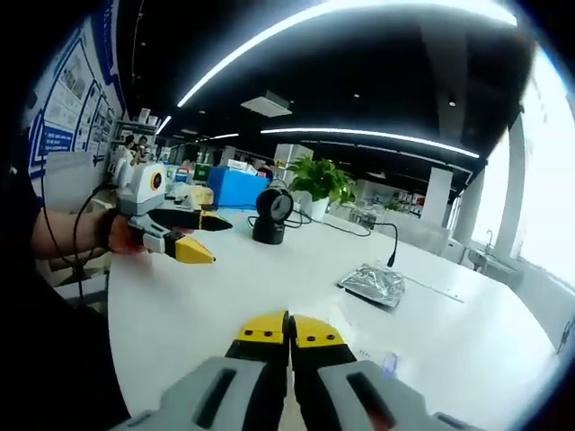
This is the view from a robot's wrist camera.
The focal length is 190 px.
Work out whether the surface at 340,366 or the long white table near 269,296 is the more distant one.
The long white table near 269,296.

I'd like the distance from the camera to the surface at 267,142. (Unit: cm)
Around 526.9 cm.

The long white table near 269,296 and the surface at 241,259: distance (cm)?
Around 11.8 cm.

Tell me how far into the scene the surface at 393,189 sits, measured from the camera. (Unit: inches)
Around 186.9 in.

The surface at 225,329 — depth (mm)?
Around 166 mm.

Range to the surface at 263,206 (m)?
Around 0.445 m.

